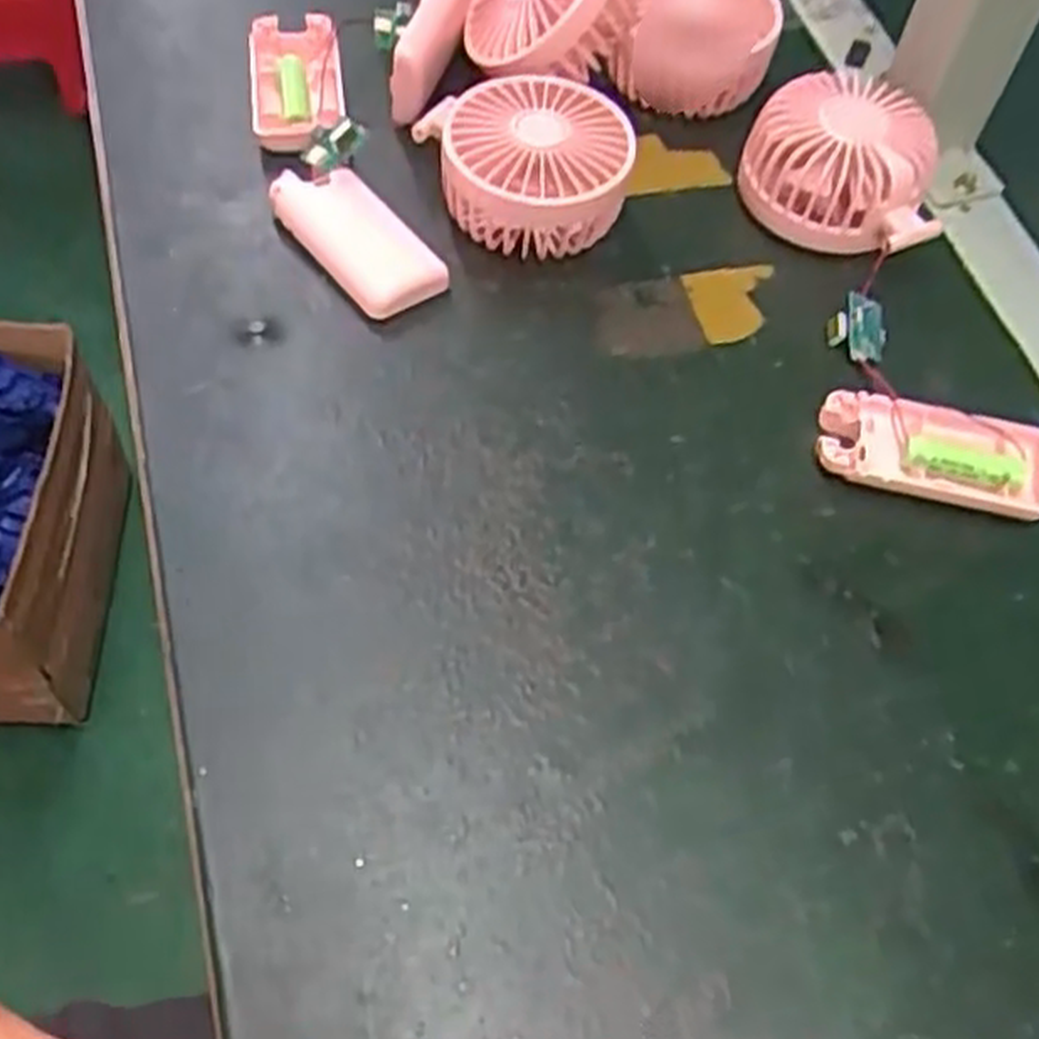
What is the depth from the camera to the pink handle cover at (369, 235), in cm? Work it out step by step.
Edges: (286, 170), (420, 304)
True size parallel to the image plane ~ 8.7 cm
Size in the image = sqrt((420 - 286)**2 + (304 - 170)**2) = 190 px
Focal length ~ 1050 px
Depth = focal length * true size / size in the image = 1050 * 8.7 / 190 = 48.1 cm
